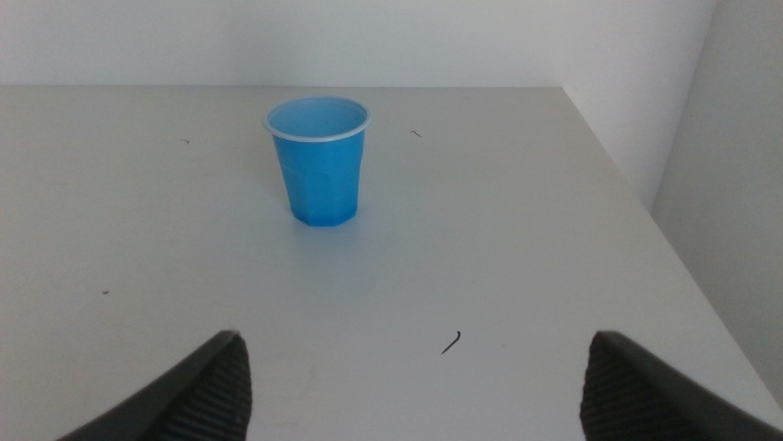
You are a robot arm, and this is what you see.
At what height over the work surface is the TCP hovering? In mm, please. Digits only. 141
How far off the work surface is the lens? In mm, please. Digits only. 234
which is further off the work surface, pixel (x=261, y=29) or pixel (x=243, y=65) pixel (x=261, y=29)
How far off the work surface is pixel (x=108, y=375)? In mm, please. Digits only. 0
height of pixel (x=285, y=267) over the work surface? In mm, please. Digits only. 0
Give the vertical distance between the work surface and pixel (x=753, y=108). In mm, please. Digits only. 24
